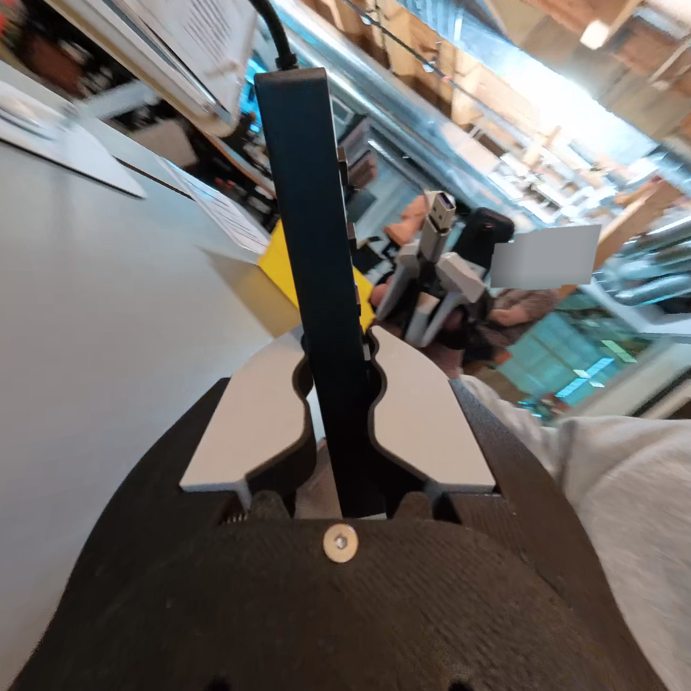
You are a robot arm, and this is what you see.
Work out how far the black USB hub located at (x=314, y=231) is from the camera's viewpoint. (Unit: centimetres)

roughly 9.0 centimeters

Depth to the spot at pixel (x=682, y=600), please. (Unit: centimetres)

roughly 18.5 centimeters

Give me the range from the camera to the counter located at (x=93, y=299). (Unit: centimetres)

roughly 19.7 centimeters

The spot at pixel (x=642, y=265) is how far from the camera? (Unit: centimetres)

roughly 285.2 centimeters

Find the distance between the spot at pixel (x=636, y=305) and the camera. (Unit: centimetres)

roughly 327.3 centimeters

Can you see whether the spot at pixel (x=12, y=228) or the spot at pixel (x=231, y=466) is farther from the camera?

the spot at pixel (x=12, y=228)

Is the spot at pixel (x=500, y=87) at a shallower depth than the spot at pixel (x=435, y=324)? (Y/N)

N

